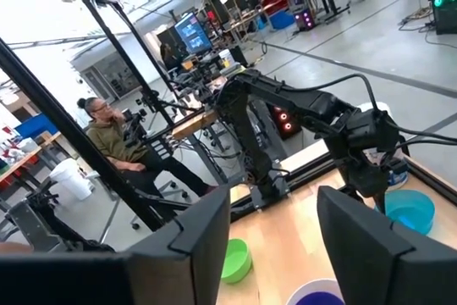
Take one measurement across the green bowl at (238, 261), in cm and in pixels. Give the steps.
True span ≈ 10.6 cm
Edge pixels: (234, 282), (242, 240)
Span in pixels = sqrt((242 - 234)^2 + (282 - 240)^2) = 43 px
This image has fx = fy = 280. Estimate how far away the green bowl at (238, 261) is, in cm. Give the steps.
Distance from the camera = focal length * true span / span in pixels = 280 * 10.6 / 43 = 69.0 cm
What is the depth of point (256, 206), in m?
0.872
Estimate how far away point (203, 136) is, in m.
2.457
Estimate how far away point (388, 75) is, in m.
3.060
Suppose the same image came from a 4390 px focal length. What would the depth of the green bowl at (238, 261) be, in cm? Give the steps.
Distance from the camera = focal length * true span / span in pixels = 4390 * 10.6 / 43 = 1082.2 cm
